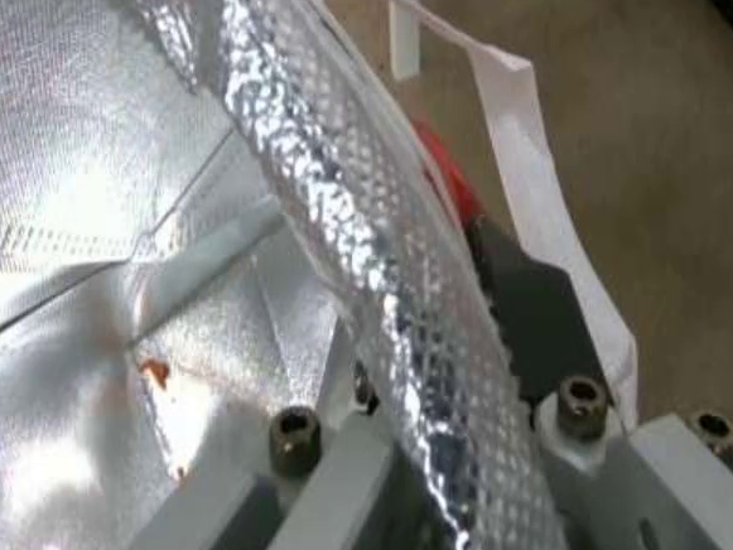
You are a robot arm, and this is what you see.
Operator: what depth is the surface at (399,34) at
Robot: 107.0 cm
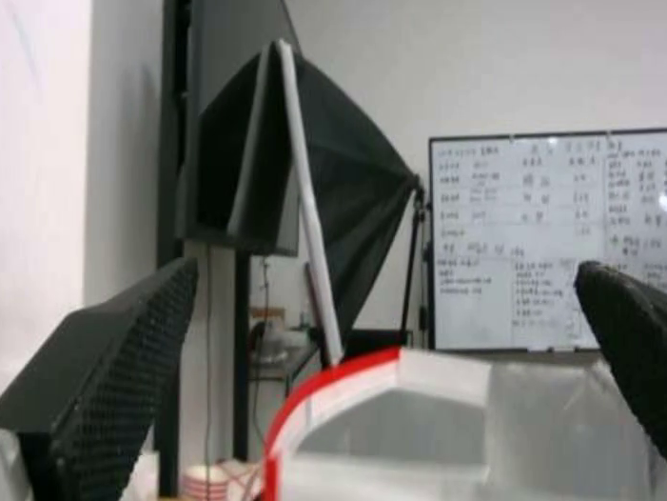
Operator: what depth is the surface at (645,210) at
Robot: 239.6 cm
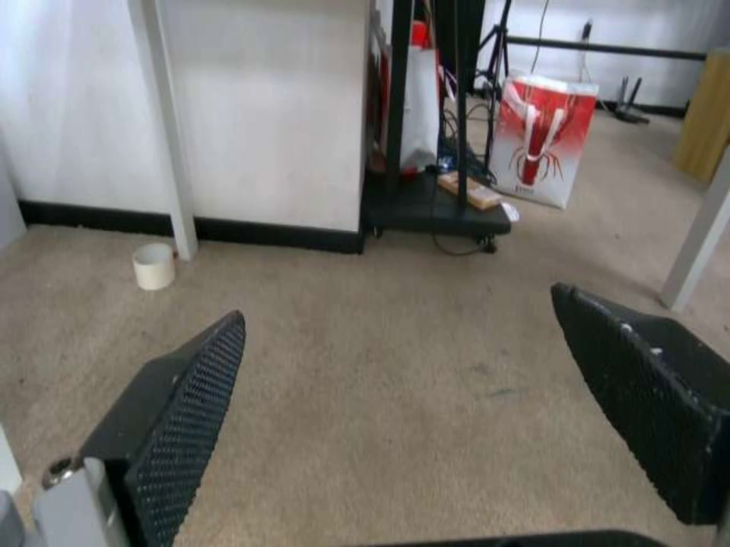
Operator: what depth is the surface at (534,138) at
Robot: 125.5 cm
